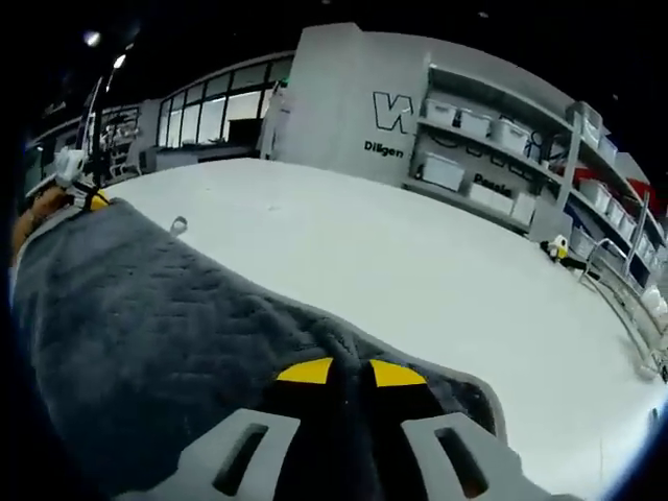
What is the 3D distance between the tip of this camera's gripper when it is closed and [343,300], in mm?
58

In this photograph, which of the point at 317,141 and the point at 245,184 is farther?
the point at 317,141

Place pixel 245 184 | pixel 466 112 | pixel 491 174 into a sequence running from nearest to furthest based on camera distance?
1. pixel 245 184
2. pixel 466 112
3. pixel 491 174

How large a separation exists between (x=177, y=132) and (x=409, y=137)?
5.73 m

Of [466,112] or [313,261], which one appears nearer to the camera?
[313,261]

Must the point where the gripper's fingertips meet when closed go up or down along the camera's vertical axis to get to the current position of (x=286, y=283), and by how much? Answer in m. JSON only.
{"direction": "up", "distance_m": 0.036}

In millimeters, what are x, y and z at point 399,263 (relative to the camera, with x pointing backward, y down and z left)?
(-255, 3, -61)

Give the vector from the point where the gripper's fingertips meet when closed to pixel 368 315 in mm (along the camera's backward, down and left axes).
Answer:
(-39, -13, -6)

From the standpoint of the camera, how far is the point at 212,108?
10.594 ft

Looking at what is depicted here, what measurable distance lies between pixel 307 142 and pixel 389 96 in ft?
3.75

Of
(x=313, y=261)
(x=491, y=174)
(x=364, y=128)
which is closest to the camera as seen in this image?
(x=313, y=261)

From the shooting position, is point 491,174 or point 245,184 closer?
point 245,184

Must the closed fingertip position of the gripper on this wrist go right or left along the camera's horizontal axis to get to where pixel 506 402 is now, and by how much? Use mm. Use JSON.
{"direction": "right", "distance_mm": 100}

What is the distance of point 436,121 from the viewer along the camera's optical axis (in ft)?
5.12

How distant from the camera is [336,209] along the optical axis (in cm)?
39.5

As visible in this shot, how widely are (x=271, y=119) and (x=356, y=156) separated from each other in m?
1.11

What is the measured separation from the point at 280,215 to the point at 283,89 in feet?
8.83

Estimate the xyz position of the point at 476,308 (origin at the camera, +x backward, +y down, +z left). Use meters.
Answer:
(-0.200, 0.050, -0.136)

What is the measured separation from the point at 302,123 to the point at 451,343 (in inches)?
111.58

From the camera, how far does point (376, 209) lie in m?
0.45

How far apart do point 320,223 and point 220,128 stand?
477.2cm

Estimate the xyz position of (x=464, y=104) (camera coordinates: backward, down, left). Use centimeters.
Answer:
(-170.3, -170.0, -128.4)

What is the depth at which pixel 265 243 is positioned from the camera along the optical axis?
23.5cm

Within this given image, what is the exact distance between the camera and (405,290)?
20.8 centimetres

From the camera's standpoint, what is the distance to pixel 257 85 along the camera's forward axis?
9.163 feet

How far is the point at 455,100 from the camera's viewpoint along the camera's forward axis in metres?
1.72

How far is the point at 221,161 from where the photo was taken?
826mm
